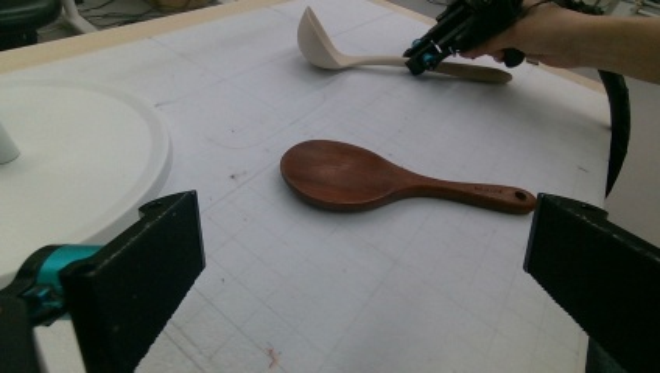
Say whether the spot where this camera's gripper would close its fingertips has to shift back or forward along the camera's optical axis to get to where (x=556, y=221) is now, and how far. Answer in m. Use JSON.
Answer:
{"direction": "back", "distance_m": 0.033}

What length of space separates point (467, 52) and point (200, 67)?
0.309 metres

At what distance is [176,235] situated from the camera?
3.11 inches

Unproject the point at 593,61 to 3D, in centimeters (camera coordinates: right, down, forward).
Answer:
(28.1, -13.3, 35.7)

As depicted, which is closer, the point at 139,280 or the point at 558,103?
the point at 139,280

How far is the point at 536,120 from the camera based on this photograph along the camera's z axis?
15.97 inches

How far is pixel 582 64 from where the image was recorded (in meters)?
0.367

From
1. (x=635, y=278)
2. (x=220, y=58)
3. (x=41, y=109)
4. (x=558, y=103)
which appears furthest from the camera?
(x=558, y=103)

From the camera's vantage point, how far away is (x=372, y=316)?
0.661ft

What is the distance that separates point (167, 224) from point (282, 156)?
0.711ft

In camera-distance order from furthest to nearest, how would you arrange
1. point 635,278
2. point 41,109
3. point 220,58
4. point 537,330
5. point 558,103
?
point 558,103 → point 220,58 → point 41,109 → point 537,330 → point 635,278

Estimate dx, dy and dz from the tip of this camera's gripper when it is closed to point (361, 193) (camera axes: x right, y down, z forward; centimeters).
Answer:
(1.4, -0.2, 14.1)

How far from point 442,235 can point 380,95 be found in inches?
7.70

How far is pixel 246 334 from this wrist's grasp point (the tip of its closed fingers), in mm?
115

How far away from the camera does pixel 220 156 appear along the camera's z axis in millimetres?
278

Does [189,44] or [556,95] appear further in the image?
[556,95]

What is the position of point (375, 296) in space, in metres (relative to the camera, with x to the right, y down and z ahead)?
(0.029, 0.069, 0.212)

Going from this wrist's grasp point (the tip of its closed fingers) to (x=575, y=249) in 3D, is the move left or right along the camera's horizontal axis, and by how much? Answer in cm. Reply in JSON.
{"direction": "right", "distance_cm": 4.6}

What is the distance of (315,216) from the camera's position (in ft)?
0.815

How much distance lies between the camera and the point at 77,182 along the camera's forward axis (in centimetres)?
22.5

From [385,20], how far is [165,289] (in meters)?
0.595

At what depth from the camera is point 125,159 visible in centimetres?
24.7

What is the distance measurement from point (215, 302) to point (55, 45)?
15.39 inches

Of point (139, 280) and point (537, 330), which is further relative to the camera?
point (537, 330)

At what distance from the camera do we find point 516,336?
0.206 metres

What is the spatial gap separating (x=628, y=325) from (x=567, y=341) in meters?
0.185

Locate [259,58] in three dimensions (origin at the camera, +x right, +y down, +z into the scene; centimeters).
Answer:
(-8.6, -15.4, 40.6)
